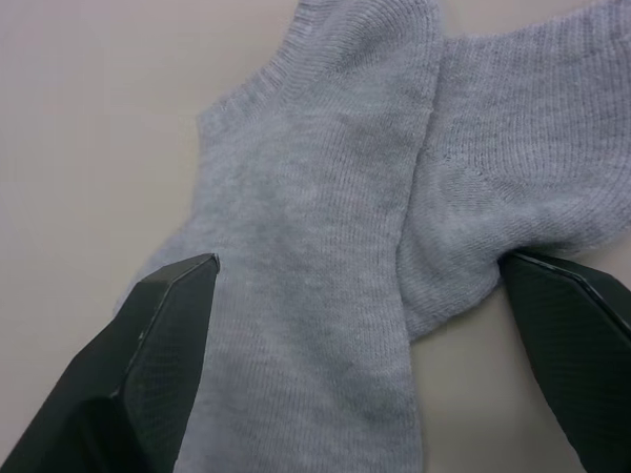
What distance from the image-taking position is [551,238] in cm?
8.2

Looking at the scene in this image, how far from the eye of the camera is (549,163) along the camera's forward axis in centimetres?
8.8

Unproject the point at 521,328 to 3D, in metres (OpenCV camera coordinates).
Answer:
(0.042, 0.019, 0.085)

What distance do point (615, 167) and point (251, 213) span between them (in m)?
0.09

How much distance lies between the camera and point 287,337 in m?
0.10

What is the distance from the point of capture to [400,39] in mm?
104

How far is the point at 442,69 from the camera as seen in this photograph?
0.10m

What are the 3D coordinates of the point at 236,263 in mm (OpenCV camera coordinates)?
(-22, 7, 114)

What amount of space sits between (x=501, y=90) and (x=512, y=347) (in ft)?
0.19

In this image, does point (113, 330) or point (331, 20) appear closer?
point (113, 330)

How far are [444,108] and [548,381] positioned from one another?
0.06 metres

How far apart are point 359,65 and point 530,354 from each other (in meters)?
0.08

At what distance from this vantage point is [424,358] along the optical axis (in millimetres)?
96

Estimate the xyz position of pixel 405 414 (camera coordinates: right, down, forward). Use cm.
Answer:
(1.9, 3.8, 8.9)

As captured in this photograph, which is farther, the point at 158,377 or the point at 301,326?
the point at 301,326

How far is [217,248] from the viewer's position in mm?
123

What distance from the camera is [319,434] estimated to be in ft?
0.31

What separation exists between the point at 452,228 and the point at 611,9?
5.8 cm

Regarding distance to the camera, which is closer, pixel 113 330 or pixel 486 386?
pixel 113 330

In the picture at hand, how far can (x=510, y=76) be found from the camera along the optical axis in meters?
0.09
